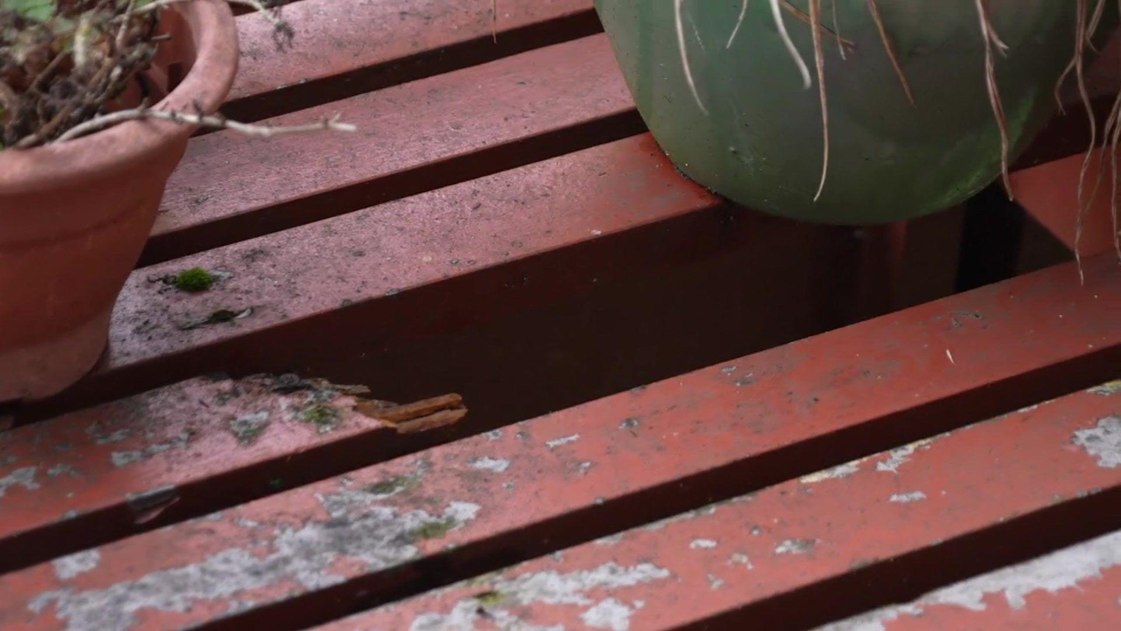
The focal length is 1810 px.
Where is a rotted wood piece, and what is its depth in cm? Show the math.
Location: (416, 413)
Edges: (360, 412), (466, 411)
Apparent size = √((466 − 360)² + (412 − 411)²) = 106 px
Actual size ≈ 5.9 cm
Depth = focal length × actual size ÷ apparent size = 1810 × 5.9 ÷ 106 = 100.7 cm
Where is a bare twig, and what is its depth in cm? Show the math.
Location: (201, 121)
Edges: (62, 135), (355, 128)
Apparent size = √((355 − 62)² + (135 − 128)²) = 293 px
Actual size ≈ 14.1 cm
Depth = focal length × actual size ÷ apparent size = 1810 × 14.1 ÷ 293 = 87.1 cm
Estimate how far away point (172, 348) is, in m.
1.007
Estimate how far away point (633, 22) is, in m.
1.008
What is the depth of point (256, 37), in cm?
125.7
